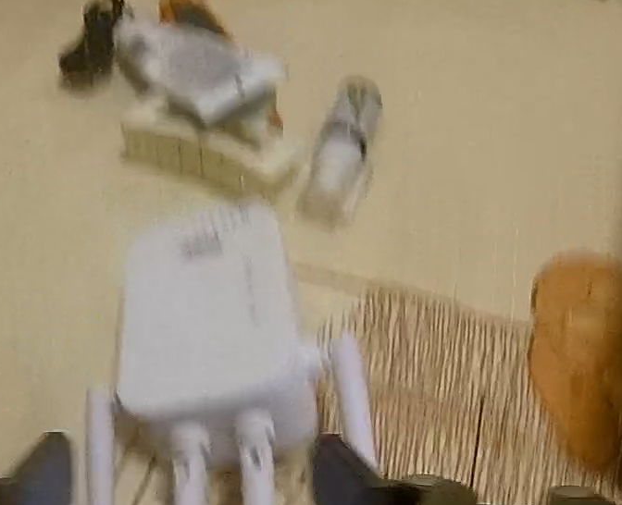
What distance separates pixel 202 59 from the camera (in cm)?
32.9

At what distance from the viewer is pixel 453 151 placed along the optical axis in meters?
0.35

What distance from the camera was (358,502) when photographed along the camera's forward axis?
4.09 inches

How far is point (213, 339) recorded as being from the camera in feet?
0.61

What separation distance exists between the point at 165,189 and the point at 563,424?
20.2 centimetres

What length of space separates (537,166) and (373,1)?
0.620 feet

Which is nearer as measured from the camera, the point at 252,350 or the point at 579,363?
the point at 252,350

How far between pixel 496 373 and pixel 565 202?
0.386ft

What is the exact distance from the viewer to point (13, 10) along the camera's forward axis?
0.44m

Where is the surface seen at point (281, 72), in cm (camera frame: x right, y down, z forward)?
(-1.2, -8.1, 30.5)

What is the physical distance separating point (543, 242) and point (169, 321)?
7.56 inches

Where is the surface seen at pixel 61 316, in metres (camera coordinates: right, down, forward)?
(-0.098, 0.025, 0.261)

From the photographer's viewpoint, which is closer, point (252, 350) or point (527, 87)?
point (252, 350)

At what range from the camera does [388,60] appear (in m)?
0.41

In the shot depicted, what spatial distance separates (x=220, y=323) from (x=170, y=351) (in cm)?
1.6

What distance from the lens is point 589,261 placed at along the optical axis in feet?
1.01

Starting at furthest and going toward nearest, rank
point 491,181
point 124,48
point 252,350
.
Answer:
1. point 124,48
2. point 491,181
3. point 252,350

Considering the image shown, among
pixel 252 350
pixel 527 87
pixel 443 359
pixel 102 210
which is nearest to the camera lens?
pixel 252 350

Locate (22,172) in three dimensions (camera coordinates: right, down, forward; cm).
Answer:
(-14.1, -4.1, 32.1)

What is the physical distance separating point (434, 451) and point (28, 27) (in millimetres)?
375

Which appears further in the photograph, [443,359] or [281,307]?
[443,359]

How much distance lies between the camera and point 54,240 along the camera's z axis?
29.0 cm

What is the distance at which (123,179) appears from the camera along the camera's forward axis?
12.56 inches
